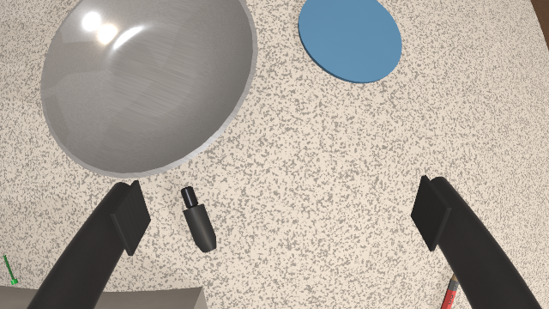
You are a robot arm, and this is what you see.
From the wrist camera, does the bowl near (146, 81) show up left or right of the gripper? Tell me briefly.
Hmm, left.

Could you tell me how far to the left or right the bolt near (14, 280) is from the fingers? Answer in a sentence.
I'd say 23.4cm left.

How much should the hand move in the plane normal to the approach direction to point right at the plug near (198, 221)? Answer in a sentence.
Shift it 5.1cm left and 5.3cm down.

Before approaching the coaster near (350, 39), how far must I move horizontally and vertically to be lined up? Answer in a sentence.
Adjust 5.7cm right and 5.1cm up.

